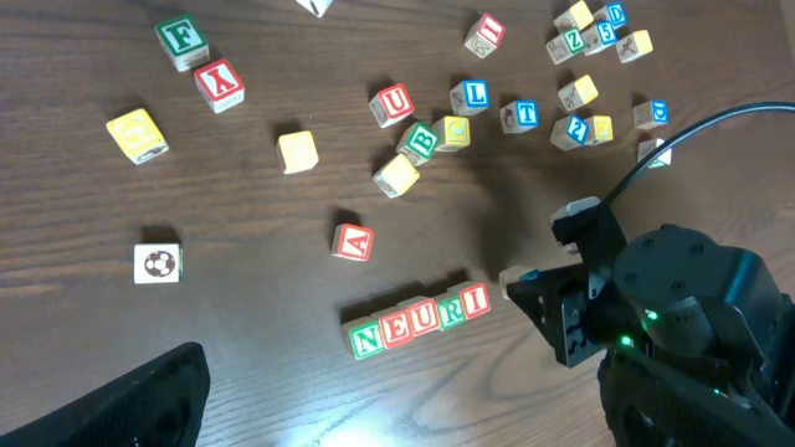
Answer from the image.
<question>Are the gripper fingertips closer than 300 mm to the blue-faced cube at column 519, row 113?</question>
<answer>No.</answer>
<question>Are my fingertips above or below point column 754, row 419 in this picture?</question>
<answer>The fingertips appear above point column 754, row 419 in the picture.</answer>
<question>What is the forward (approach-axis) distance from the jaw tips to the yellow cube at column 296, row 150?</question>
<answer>The yellow cube at column 296, row 150: 28.5 cm.</answer>
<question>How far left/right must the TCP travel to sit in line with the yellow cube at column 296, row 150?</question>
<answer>Maybe 9.4 cm left.</answer>
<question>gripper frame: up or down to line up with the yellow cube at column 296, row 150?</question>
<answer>Move the gripper down.</answer>
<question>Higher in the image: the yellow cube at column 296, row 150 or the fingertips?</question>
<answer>The yellow cube at column 296, row 150 is higher in the image.</answer>
